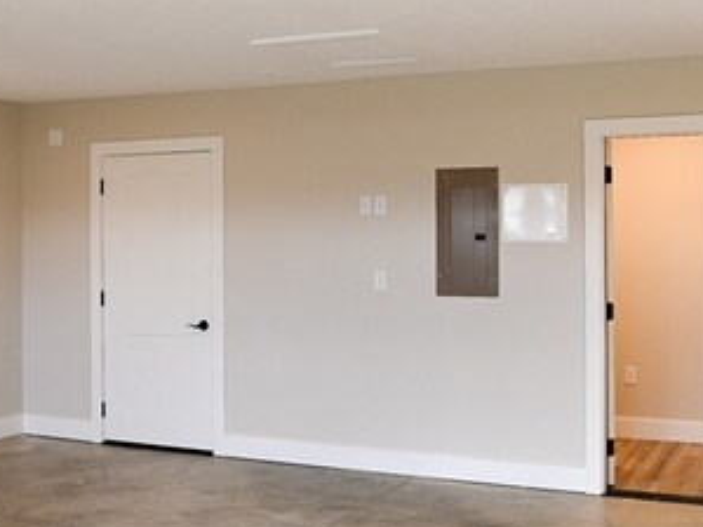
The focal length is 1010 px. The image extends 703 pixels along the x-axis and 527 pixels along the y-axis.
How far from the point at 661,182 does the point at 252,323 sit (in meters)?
3.03

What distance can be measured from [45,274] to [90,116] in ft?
3.91

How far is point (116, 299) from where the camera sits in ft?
23.1

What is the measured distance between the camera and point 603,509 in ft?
17.6

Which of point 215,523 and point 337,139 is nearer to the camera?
point 215,523

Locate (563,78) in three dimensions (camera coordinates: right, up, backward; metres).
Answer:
(1.19, 1.04, -5.66)

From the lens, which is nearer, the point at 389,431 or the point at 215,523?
the point at 215,523

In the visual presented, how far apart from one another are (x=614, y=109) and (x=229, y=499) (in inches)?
119

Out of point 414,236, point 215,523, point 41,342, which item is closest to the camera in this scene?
point 215,523

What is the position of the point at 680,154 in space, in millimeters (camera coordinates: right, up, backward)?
(2283, 762, -7000)

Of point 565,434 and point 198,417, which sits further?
point 198,417

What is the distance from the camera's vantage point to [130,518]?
5239 mm

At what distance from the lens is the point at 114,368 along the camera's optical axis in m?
7.06

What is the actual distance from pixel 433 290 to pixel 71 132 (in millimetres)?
2915

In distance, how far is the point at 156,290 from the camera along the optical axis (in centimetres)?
689

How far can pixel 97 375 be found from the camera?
7.09 metres

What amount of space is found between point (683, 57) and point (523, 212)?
1.21 m

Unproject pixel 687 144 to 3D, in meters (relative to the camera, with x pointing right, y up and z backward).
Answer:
(2.32, 0.82, -6.97)

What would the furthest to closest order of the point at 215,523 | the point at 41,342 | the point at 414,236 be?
the point at 41,342, the point at 414,236, the point at 215,523

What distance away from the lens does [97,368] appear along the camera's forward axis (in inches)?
279

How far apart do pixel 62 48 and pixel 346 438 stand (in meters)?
2.89

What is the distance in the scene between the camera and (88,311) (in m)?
7.12

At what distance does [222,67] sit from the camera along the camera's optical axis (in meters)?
5.66
